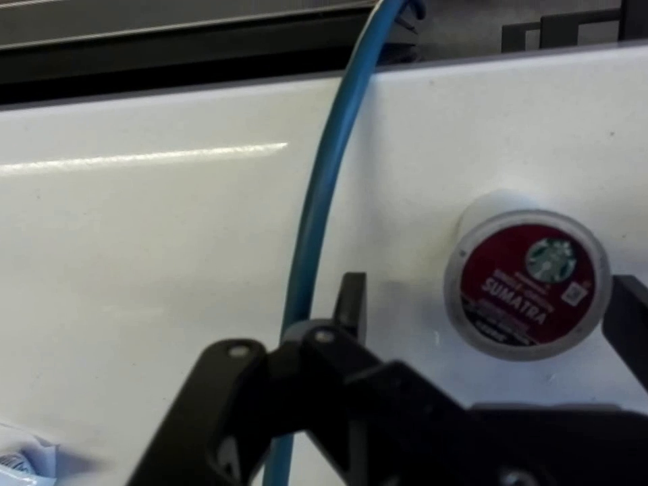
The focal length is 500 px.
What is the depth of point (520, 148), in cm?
17.2
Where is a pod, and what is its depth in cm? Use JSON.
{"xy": [526, 286], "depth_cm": 14.7}
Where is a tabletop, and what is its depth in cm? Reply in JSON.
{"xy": [159, 249], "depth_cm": 19.9}
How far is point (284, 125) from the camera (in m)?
0.18
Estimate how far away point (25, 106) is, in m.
0.18
